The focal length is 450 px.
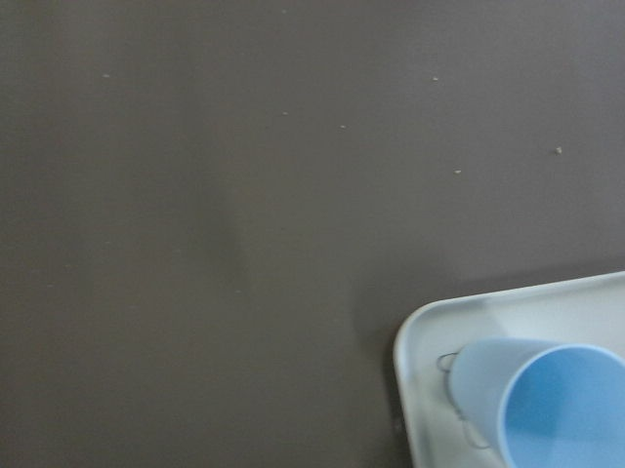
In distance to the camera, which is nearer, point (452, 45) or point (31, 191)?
point (31, 191)

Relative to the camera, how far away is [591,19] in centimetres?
30.0

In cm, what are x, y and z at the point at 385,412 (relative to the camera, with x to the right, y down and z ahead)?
(4.4, 10.8, 27.8)

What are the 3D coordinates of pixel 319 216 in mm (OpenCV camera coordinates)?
(4, -12, 280)

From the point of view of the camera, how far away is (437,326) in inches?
11.12

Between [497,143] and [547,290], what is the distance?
9.9 cm

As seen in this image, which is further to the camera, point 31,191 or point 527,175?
point 527,175

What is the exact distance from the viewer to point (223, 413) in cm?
27.0

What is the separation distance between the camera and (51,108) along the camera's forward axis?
0.268 metres

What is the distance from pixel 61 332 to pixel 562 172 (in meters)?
0.325

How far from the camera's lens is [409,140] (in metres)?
0.287

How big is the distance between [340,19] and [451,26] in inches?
2.84

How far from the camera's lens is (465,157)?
289 mm

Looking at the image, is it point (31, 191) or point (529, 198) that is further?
point (529, 198)

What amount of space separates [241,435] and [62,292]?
0.135 meters

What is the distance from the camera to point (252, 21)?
28.0cm

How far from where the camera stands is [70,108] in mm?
269

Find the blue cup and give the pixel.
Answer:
[547, 400]
